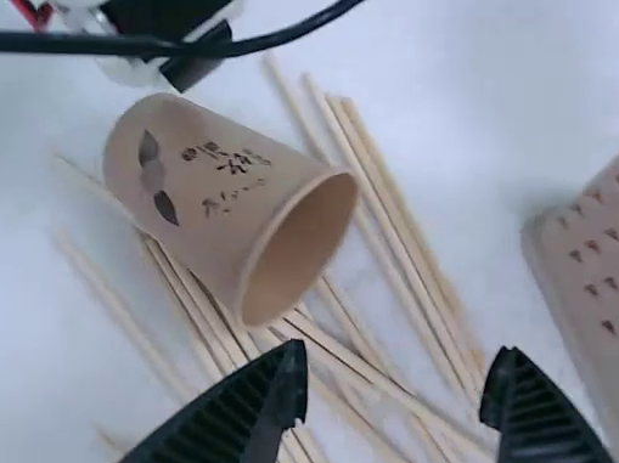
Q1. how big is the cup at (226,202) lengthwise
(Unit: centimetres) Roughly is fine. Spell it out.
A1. Ten centimetres.

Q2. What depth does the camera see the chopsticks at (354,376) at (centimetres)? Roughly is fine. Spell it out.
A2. Twenty-five centimetres.

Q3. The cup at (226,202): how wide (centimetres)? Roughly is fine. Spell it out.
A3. Six centimetres.

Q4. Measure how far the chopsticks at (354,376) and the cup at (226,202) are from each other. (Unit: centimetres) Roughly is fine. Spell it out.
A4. Eleven centimetres.

